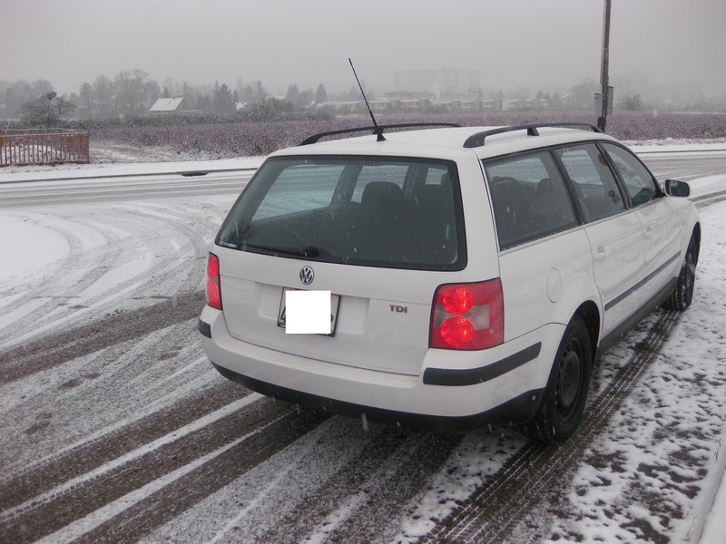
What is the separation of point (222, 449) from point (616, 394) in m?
2.44

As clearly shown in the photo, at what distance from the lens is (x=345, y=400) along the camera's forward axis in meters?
3.12

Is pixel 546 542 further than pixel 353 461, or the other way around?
pixel 353 461

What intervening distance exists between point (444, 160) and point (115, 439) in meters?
2.36

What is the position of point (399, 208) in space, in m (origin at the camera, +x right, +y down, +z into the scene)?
(0.17, -0.29, 3.16)

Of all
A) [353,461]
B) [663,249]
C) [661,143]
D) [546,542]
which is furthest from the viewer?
[661,143]

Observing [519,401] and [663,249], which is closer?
[519,401]

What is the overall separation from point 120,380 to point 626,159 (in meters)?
3.89

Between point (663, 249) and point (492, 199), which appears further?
point (663, 249)

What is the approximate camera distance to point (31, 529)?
292 cm

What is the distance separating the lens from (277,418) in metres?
4.02

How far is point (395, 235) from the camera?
3.08 m

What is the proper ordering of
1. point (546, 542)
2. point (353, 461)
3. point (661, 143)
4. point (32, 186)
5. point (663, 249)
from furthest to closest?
point (661, 143)
point (32, 186)
point (663, 249)
point (353, 461)
point (546, 542)

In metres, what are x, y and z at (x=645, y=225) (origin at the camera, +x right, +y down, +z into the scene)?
(1.91, -0.32, 4.57)

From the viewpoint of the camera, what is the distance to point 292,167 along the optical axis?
145 inches

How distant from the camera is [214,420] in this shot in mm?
3975

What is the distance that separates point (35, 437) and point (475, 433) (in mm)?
2478

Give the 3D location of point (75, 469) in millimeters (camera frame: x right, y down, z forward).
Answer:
(-1461, 1004, 3436)

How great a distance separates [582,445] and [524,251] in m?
1.19

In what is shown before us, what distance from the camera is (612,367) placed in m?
4.70

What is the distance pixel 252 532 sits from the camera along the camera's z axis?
2883 mm

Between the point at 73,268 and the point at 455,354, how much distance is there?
21.5 feet

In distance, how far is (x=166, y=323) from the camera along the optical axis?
5.89 meters
